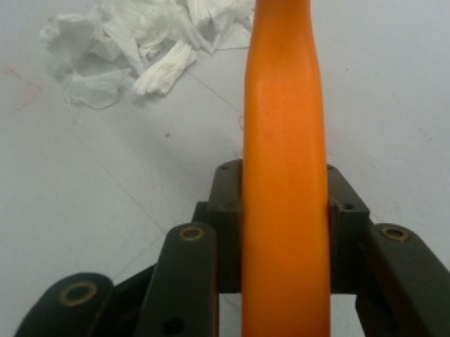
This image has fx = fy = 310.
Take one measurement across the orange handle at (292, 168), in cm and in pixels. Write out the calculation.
True size ≈ 2.2 cm
Edges: (243, 168), (325, 168)
Size in the image = 325 - 243 = 82 px
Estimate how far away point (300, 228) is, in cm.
7.8
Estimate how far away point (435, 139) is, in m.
0.205
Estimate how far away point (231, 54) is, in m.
0.242
